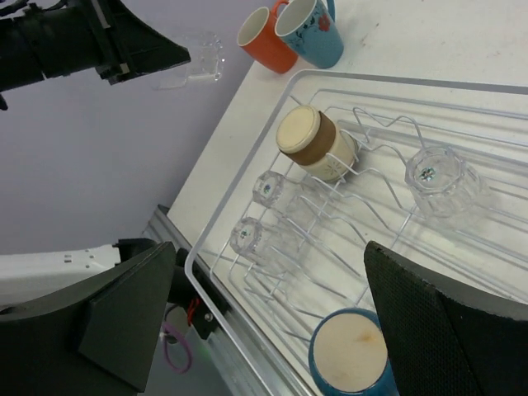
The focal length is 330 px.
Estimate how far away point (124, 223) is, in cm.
76.2
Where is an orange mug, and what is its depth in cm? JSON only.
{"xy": [257, 39], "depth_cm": 57.1}
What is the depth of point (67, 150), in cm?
63.9
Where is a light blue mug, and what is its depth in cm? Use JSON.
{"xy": [305, 26], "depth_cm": 48.1}
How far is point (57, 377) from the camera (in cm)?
6.9
